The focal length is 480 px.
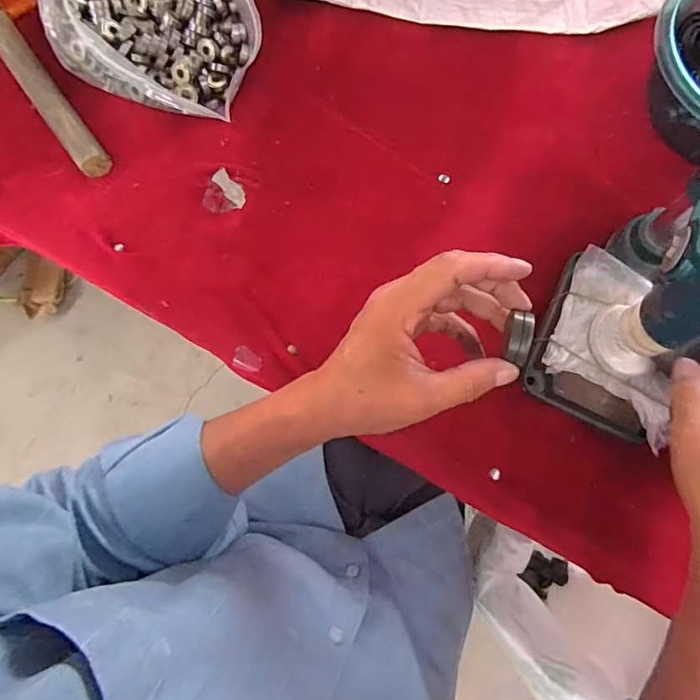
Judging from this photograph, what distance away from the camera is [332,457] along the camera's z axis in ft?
1.63

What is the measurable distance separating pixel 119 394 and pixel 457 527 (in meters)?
0.94

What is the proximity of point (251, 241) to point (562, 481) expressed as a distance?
0.36 meters

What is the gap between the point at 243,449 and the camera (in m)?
0.32

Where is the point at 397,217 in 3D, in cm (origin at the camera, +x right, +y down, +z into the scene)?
(4.9, -13.3, 46.3)

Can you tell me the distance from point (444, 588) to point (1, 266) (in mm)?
1328

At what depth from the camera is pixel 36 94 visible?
1.586 ft

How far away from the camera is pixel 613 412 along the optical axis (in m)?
0.38

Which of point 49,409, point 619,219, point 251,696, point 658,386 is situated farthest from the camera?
point 49,409

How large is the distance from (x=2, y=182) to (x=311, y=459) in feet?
1.41

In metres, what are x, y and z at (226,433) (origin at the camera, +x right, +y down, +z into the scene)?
(-0.075, 0.050, 0.325)

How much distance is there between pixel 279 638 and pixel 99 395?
3.442 feet

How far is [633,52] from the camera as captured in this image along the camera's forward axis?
444 millimetres

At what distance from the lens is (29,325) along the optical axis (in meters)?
1.26

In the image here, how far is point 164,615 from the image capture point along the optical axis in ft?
0.86

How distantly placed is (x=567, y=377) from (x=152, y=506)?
1.041 ft

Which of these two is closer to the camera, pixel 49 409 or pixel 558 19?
pixel 558 19

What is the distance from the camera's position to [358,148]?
0.48 meters

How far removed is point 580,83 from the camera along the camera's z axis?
45.7 cm

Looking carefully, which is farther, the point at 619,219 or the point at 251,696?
the point at 619,219

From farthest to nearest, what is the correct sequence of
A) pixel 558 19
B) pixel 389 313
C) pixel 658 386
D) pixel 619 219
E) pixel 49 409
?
pixel 49 409 > pixel 558 19 > pixel 619 219 > pixel 658 386 > pixel 389 313

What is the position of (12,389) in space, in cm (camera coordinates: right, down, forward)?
(-77.5, 7.9, 124.1)
